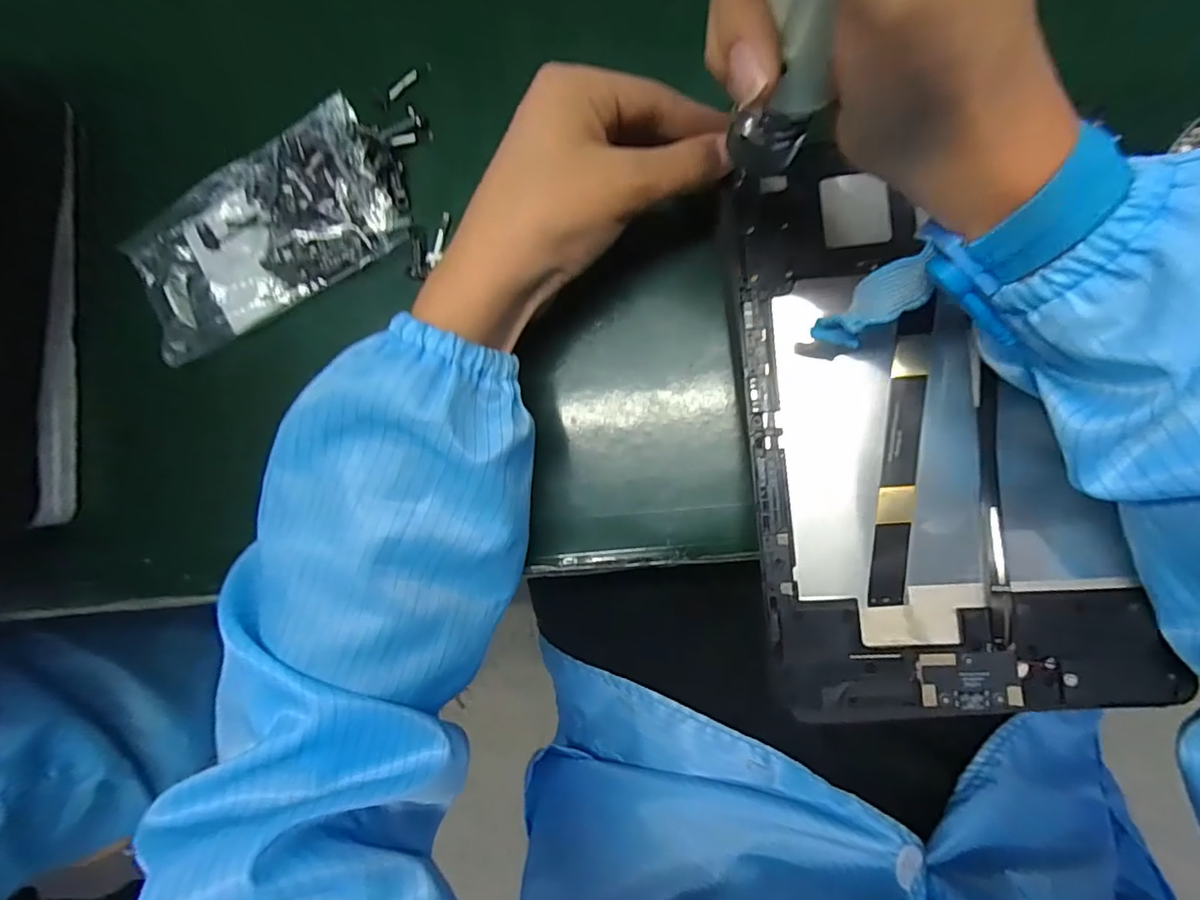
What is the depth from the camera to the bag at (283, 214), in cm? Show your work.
Edges: (149, 302), (395, 155)
True size across the line of sight ≈ 15.3 cm
Apparent size = √((395 - 149)² + (302 - 155)²) = 287 px
Focal length ≈ 550 px
Depth = focal length × true size / apparent size = 550 × 15.3 / 287 = 29.3 cm
